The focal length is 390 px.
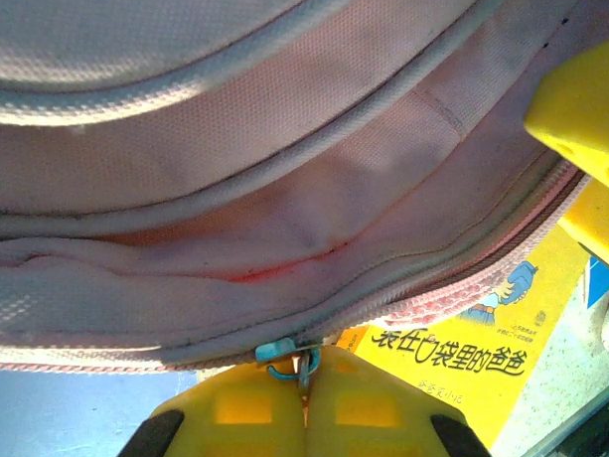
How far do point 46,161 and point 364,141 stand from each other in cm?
7.9

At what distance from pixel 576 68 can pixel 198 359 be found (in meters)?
0.11

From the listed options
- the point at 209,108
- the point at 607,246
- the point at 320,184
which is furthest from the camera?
the point at 607,246

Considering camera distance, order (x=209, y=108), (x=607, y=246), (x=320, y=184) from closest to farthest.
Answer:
(x=209, y=108) < (x=320, y=184) < (x=607, y=246)

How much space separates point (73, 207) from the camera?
90 mm

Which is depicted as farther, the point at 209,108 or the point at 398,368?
the point at 398,368

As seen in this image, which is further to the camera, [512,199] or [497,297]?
[497,297]

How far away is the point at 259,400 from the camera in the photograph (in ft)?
0.23

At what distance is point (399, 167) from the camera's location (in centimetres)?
11.3

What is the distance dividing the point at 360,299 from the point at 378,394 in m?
0.03

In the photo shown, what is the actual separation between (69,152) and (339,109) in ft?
0.21

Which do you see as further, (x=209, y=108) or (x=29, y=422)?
(x=29, y=422)

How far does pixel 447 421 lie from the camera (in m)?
0.06

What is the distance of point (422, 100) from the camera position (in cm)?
11.0

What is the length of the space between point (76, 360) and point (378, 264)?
2.92 inches

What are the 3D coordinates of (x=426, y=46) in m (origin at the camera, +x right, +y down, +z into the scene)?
(0.032, -0.048, 0.102)

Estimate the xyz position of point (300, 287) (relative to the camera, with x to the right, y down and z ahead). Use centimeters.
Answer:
(-0.1, 1.5, 9.7)

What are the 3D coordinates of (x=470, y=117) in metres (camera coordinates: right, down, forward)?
(0.048, -0.032, 0.113)

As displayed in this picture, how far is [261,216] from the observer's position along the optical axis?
0.346 feet

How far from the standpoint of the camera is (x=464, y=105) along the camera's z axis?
0.11m

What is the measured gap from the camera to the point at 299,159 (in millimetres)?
99

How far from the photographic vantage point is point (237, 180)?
9.7 cm

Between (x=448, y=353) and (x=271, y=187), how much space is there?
152 mm
